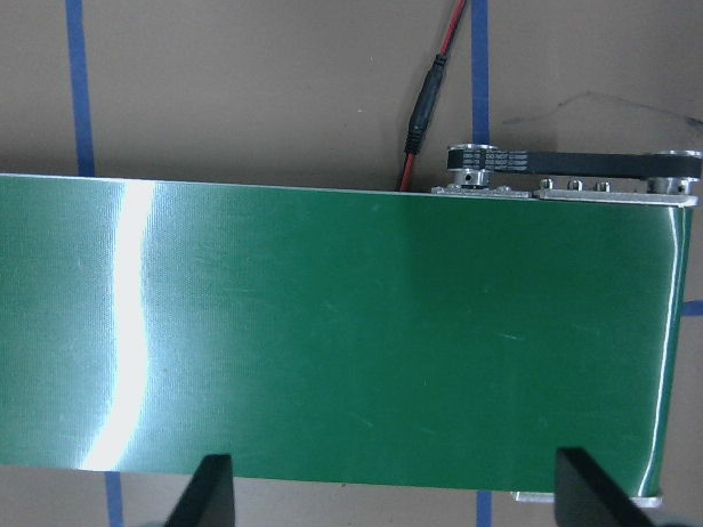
Now find how far pixel x=377, y=418 is from pixel x=275, y=399. Use cm. Round it.
5
Who's closer to the camera, pixel x=103, y=113 or pixel x=275, y=399?
pixel x=275, y=399
Depth-wise, which is further back, pixel x=541, y=518 or pixel x=377, y=418?
pixel x=541, y=518
If you stretched a string from pixel x=103, y=113 straight to pixel x=357, y=488, how long would it be? Use cm. Round it.
29
nearer the camera? pixel x=98, y=203 or pixel x=357, y=488
pixel x=98, y=203
What's the depth of pixel x=302, y=326 in this frame? Use cm. Round it.
26
